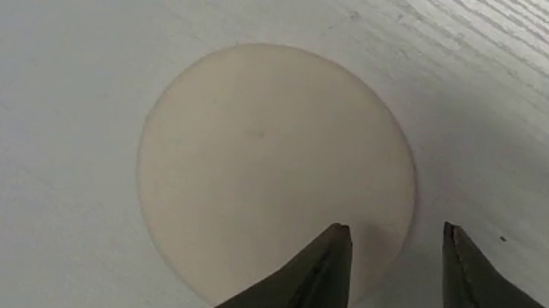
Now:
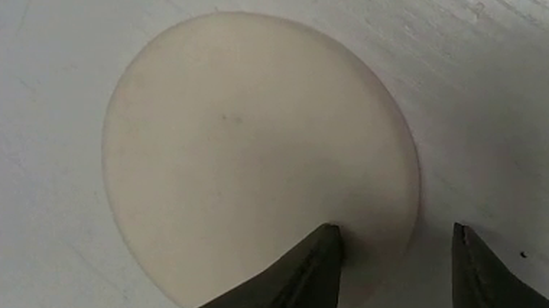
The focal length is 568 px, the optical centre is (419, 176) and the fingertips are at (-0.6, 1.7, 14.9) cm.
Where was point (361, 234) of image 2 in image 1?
[365, 234]
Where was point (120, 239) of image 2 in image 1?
[153, 244]
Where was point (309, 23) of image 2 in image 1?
[319, 53]
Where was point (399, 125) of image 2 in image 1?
[397, 135]
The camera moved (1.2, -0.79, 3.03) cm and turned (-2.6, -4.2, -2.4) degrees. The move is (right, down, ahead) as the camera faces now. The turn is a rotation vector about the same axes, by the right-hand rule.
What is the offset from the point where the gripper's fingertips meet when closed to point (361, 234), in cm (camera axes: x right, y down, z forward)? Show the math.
In image 1: (365, 234)
Lens distortion: small
Corrected for the turn = (365, 234) rotated by (2.6, 4.2, 2.4) degrees = (405, 206)
Shift in x = 405 - 361 = 44 px
Pixels from centre = 405 - 419 = -14 px
Depth = (focal length * move right - pixels from centre * move ahead) / shift = (568 * 1.2 - (-14) * 3.03) / 44 = (681.6 - (-42.42)) / 44 = 724.02 / 44 = 16.5 cm
Right of the camera = (x - centre x) * depth / focal length = (361 - 419) * 16.5 / 568 = -1.7 cm
Down from the camera = (y - centre y) * depth / focal length = (234 - 176) * 16.5 / 568 = 1.7 cm
Offset = (right, down, depth) - fingertips = (-1.7, 1.7, 16.5) - (-0.6, 1.7, 14.9) = (-1.1, 0.0, 1.6) cm
Between the fingers? maybe
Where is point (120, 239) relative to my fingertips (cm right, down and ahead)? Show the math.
In image 1: (153, 244)
Lens distortion: small
Corrected for the turn = (153, 244) rotated by (2.6, 4.2, 2.4) degrees = (201, 206)
Shift in x = 201 - 120 = 81 px
Pixels from centre = 201 - 419 = -218 px
Depth = (focal length * move right - pixels from centre * move ahead) / shift = (568 * 1.2 - (-218) * 3.03) / 81 = (681.6 - (-660.54)) / 81 = 1342.14 / 81 = 16.6 cm
Right of the camera = (x - centre x) * depth / focal length = (120 - 419) * 16.6 / 568 = -8.7 cm
Down from the camera = (y - centre y) * depth / focal length = (239 - 176) * 16.6 / 568 = 1.8 cm
Offset = (right, down, depth) - fingertips = (-8.7, 1.8, 16.6) - (-0.6, 1.7, 14.9) = (-8.1, 0.1, 1.7) cm
Between the fingers? no
